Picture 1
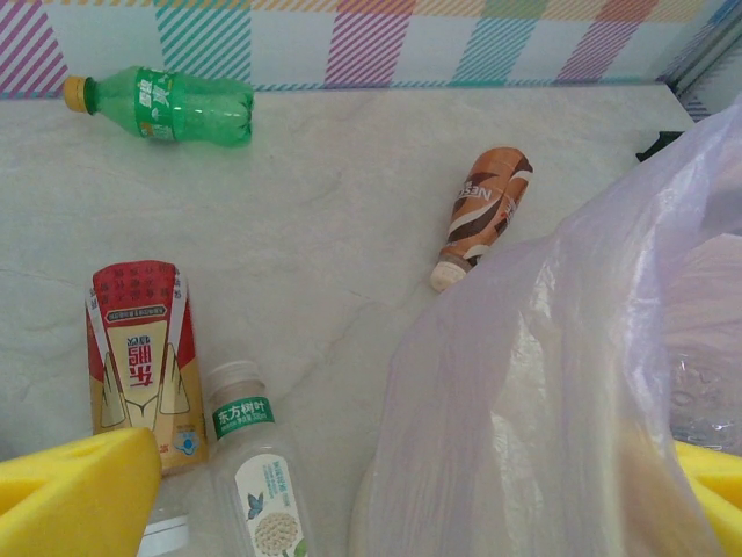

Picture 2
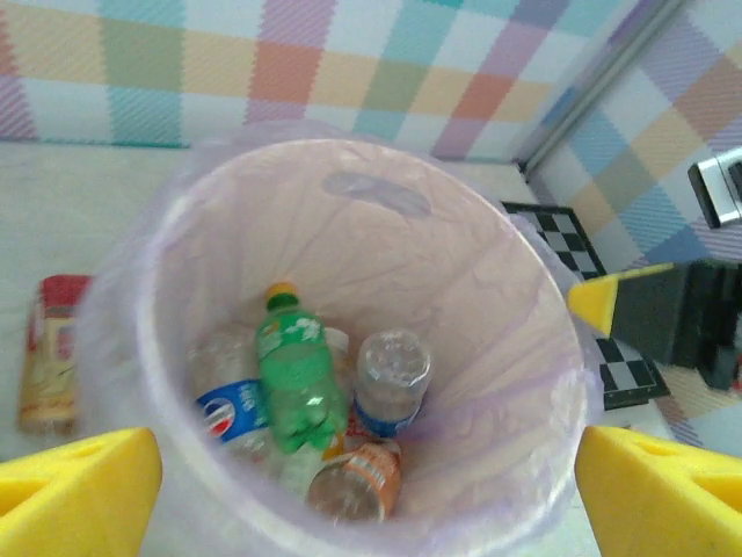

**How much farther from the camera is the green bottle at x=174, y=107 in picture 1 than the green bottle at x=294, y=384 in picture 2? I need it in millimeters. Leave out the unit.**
55

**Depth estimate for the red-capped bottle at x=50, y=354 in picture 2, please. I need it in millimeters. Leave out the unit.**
395

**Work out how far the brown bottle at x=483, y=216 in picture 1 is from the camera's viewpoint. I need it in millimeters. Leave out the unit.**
425

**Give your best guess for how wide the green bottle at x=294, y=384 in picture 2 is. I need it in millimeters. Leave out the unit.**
59

